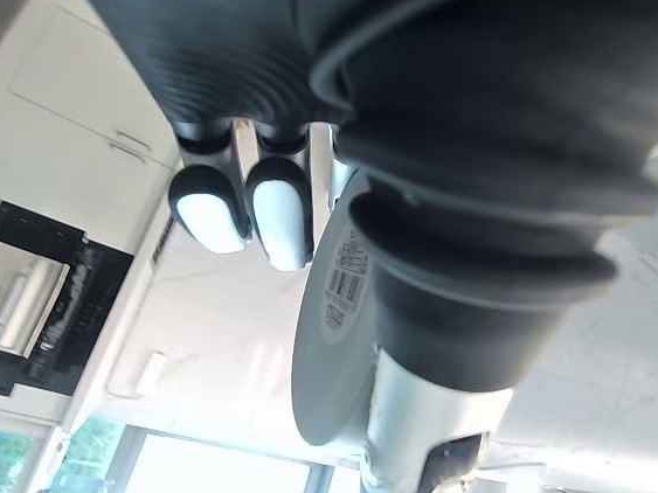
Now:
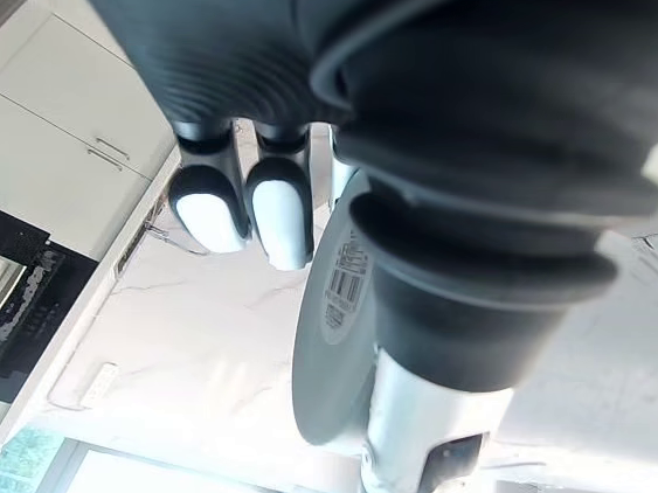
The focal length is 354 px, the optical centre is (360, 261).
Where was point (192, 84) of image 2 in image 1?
on the gripper
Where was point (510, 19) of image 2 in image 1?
on the gripper
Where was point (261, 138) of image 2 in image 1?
on the gripper
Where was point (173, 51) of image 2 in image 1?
on the gripper
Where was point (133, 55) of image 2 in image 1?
on the gripper
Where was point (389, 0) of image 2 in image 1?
on the gripper
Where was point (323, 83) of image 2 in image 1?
on the gripper
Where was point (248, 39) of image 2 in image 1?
on the gripper
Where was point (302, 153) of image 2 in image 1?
on the gripper
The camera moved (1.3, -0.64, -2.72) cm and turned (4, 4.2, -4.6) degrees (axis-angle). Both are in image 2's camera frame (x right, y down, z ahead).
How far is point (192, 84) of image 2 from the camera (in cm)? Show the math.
In image 1: it moves with the camera, so can't triangulate
Depth by eye ~ 7.2 cm
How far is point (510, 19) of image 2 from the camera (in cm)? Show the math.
In image 1: it moves with the camera, so can't triangulate
Depth by eye ~ 4.4 cm
